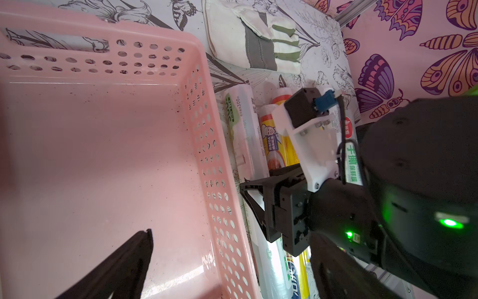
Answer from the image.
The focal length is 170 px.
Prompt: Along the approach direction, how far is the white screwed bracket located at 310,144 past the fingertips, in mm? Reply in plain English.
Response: 85mm forward.

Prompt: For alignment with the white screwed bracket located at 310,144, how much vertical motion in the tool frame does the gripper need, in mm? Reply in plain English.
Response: 16mm up.

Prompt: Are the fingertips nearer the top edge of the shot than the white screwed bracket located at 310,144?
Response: No.

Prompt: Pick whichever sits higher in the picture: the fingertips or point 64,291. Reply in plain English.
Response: The fingertips are higher in the picture.

